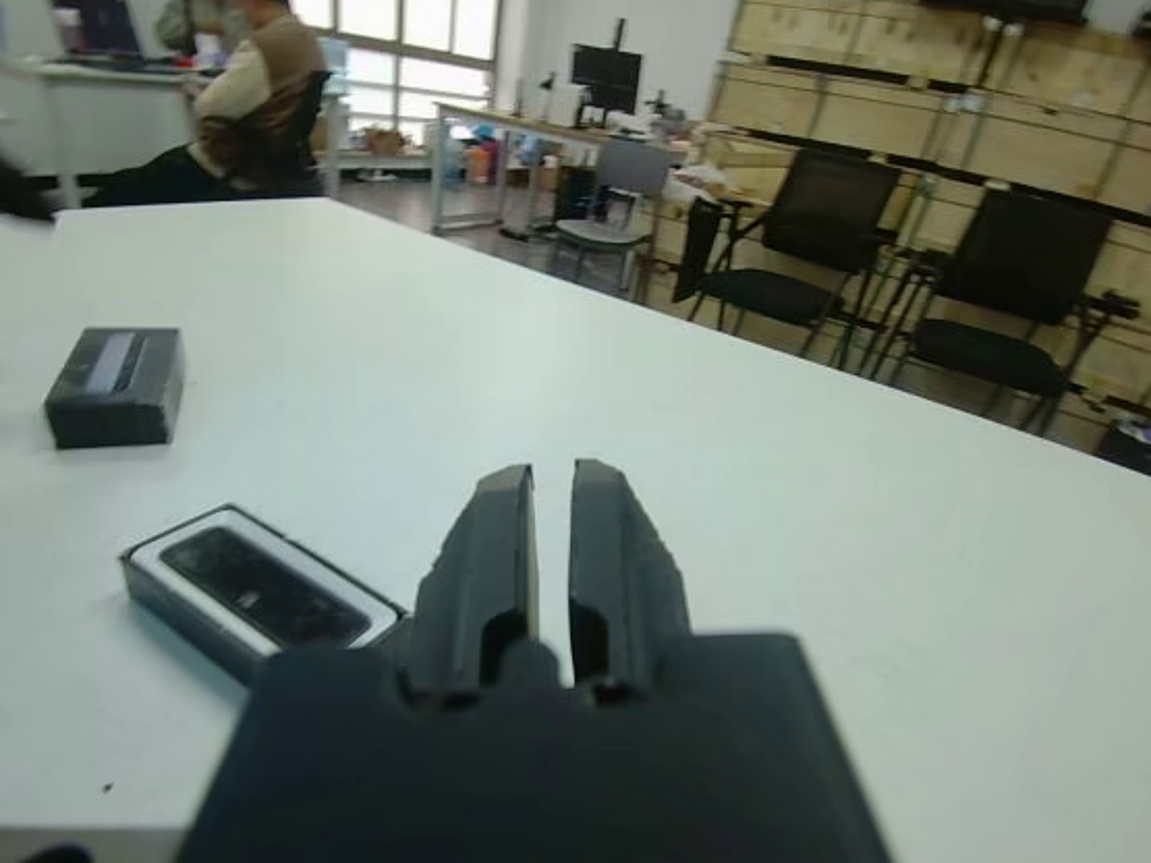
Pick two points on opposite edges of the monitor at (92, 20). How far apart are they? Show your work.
Real size ~ 29.4 cm
Endpoints: (55, 19), (132, 22)
Apparent size = sqrt((132 - 55)**2 + (22 - 19)**2) = 77 px
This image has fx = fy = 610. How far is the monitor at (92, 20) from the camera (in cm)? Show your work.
Distance = focal length * real size / apparent size = 610 * 29.4 / 77 = 232.9 cm
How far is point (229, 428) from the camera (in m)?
0.366
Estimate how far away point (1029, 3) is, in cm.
206.5
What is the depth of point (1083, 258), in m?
2.010
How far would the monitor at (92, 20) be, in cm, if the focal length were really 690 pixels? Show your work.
Distance = focal length * real size / apparent size = 690 * 29.4 / 77 = 263.5 cm
